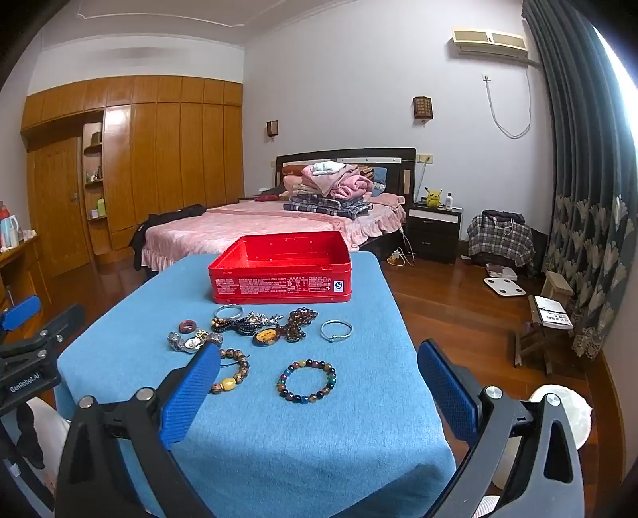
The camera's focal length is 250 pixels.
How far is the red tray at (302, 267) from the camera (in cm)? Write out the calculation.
Actual span: about 23.6 cm
Edges: (209, 273), (351, 265)
Apparent span = sqrt((351 - 209)^2 + (273 - 265)^2) = 142 px
Depth = focal length * actual span / apparent span = 250 * 23.6 / 142 = 41.5 cm
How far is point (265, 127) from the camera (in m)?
3.189
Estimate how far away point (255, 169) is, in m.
3.571
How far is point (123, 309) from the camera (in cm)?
37.9
